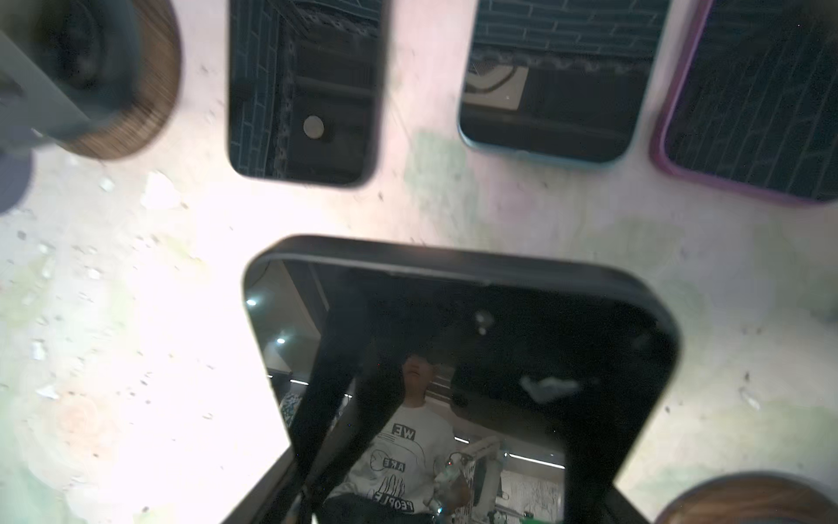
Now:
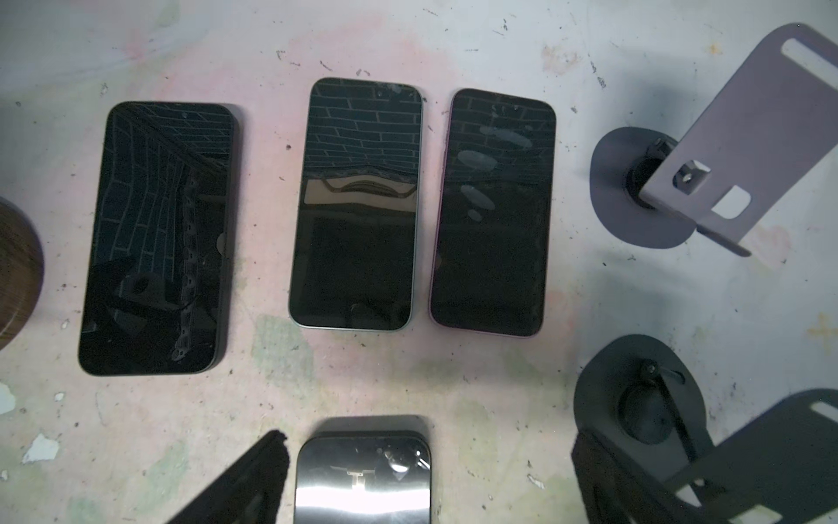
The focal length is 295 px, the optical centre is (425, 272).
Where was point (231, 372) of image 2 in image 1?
[380, 197]
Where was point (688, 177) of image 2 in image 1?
out of view
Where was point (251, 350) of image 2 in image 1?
[403, 173]
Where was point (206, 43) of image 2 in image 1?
out of view
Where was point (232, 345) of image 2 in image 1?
[383, 163]
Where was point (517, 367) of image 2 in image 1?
[771, 249]
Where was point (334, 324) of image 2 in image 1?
[517, 148]
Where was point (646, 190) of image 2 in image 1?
out of view
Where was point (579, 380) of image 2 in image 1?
out of view
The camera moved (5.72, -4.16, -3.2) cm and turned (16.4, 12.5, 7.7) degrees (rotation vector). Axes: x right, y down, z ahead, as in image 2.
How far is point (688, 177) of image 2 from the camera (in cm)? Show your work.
In image 1: out of view, so can't triangulate
Depth ≈ 15.7 cm
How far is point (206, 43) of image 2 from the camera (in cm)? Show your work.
In image 1: out of view, so can't triangulate
Depth ≈ 19.4 cm
